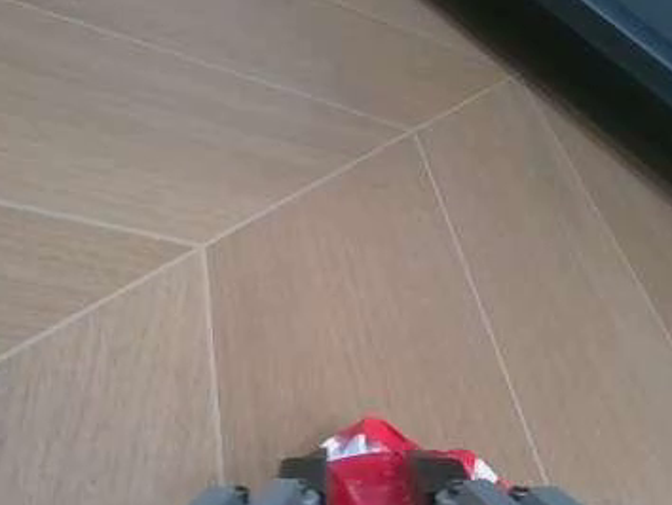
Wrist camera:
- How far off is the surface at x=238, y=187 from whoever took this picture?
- About 34.6 centimetres from the camera.
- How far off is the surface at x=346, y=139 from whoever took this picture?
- About 42.0 centimetres from the camera.
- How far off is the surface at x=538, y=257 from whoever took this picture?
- About 42.9 centimetres from the camera.
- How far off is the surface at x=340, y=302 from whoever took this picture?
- About 32.3 centimetres from the camera.
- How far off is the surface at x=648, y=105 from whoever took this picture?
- About 71.0 centimetres from the camera.
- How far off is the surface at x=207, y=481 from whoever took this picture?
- About 23.2 centimetres from the camera.
